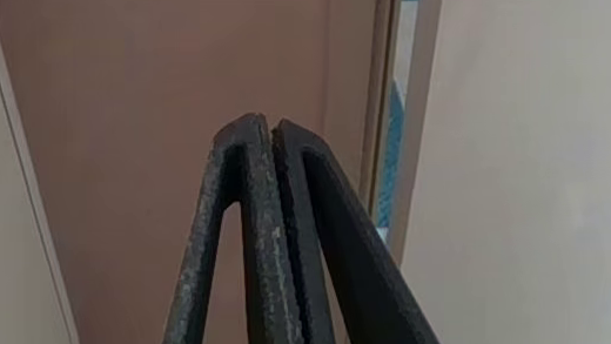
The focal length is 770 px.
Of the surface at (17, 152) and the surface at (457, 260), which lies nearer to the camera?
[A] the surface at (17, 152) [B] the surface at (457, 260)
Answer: A
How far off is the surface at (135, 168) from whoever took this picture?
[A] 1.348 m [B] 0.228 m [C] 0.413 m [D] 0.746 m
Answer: D
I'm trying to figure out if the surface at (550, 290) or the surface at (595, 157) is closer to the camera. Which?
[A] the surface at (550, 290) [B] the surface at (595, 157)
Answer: B
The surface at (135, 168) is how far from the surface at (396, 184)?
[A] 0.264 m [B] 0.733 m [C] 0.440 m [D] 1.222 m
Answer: A
